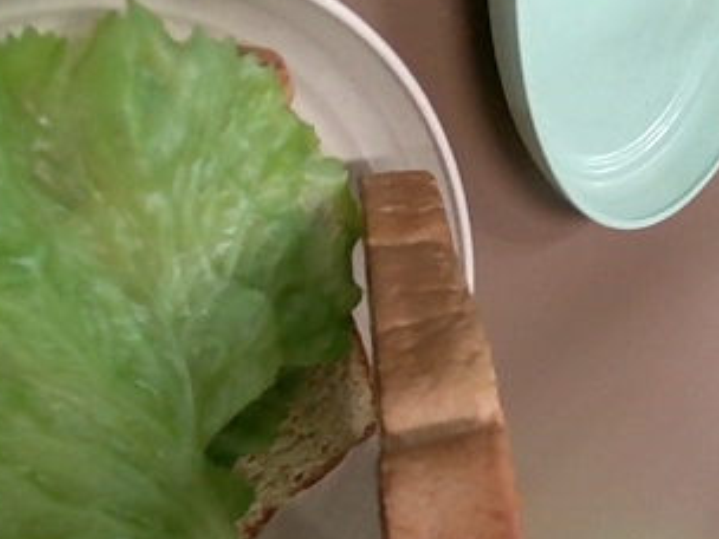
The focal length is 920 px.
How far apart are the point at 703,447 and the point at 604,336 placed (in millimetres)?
194

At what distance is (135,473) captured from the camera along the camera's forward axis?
0.176 meters

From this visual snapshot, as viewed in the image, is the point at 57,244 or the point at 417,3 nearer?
the point at 57,244

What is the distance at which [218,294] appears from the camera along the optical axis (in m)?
0.186

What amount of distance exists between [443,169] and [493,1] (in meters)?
0.053

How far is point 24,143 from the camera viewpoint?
6.39 inches

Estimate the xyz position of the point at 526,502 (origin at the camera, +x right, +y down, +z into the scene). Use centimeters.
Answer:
(7.3, 10.2, 39.1)

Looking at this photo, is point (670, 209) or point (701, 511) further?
point (701, 511)

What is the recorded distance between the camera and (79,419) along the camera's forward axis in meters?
0.171

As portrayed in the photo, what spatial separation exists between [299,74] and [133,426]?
0.093m

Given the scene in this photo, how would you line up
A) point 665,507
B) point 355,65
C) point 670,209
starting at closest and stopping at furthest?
point 355,65 < point 670,209 < point 665,507

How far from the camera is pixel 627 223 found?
32.7 cm

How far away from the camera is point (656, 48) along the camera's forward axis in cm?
34.7

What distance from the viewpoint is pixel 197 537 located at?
18.4 centimetres

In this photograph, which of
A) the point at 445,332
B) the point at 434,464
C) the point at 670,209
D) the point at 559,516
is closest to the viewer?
the point at 434,464

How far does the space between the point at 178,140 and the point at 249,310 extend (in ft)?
0.115

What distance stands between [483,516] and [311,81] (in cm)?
13.4

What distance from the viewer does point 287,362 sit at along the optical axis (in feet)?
0.662

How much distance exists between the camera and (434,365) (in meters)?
0.143

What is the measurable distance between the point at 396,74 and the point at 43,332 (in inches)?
4.17

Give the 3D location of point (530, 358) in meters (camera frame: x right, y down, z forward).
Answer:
(0.068, 0.035, 0.357)

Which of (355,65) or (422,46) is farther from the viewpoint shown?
(422,46)

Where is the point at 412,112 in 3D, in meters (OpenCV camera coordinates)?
(0.014, -0.039, 0.239)
